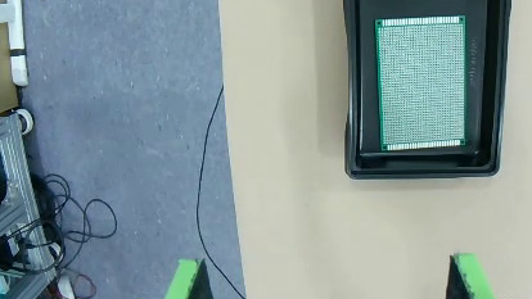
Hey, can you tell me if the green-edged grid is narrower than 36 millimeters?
no

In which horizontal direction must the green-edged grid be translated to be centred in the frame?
left

